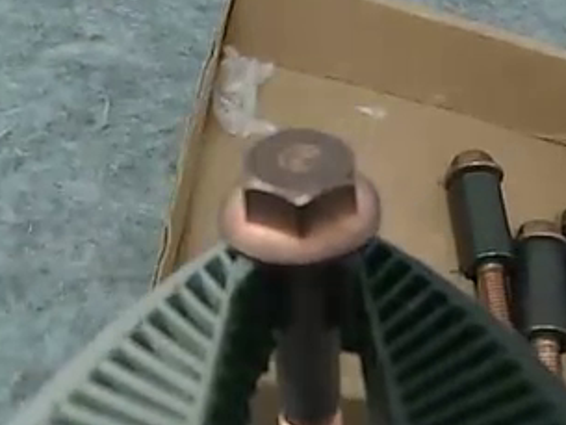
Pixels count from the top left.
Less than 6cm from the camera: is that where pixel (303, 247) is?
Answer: no
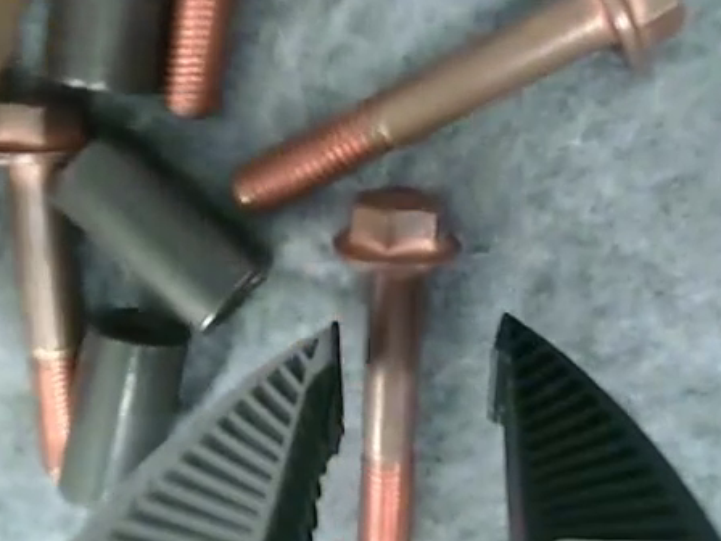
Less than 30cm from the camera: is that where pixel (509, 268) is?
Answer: yes
